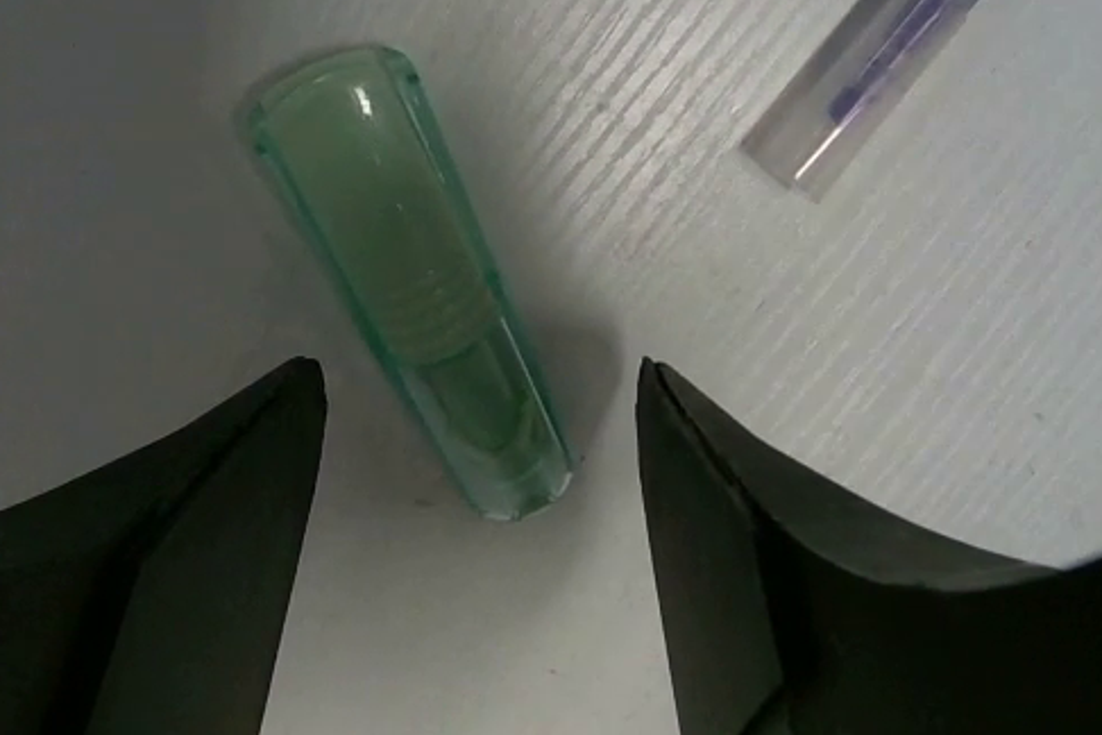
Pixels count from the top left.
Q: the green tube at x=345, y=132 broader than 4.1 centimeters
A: No
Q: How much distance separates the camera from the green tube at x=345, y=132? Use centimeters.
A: 13.3 centimeters
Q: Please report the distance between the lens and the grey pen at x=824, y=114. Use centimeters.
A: 15.2 centimeters
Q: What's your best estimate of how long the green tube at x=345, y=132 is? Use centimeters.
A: 8.5 centimeters
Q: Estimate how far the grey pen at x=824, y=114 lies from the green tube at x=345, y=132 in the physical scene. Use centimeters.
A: 8.1 centimeters
